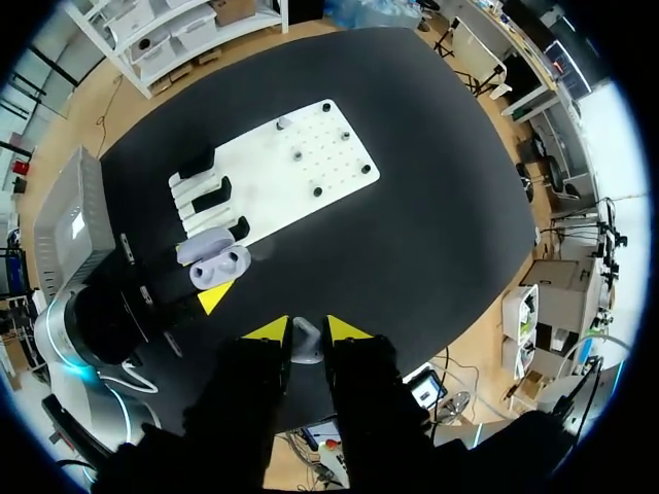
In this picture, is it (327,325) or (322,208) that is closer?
(327,325)

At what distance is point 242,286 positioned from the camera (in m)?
0.29

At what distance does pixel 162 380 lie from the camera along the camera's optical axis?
0.27 meters

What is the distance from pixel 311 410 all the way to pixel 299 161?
0.41 metres

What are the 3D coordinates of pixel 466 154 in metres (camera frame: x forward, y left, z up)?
(0.326, -0.293, 0.166)

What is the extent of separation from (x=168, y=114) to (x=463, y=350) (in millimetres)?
1781

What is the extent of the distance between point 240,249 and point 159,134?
335 mm

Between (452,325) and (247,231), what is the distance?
374 millimetres

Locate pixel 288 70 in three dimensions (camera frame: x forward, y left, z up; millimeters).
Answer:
(305, 50, 309)

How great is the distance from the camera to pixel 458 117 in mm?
328

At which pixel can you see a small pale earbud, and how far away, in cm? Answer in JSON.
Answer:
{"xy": [304, 345], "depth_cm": 9.6}

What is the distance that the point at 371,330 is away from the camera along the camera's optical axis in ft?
1.00

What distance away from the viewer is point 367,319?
306 millimetres

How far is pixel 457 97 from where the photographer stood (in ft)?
1.09

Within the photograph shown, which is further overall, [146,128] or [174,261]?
[146,128]

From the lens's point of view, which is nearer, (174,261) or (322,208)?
(174,261)

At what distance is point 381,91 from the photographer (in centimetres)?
31.5

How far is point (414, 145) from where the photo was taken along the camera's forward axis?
1.037 ft
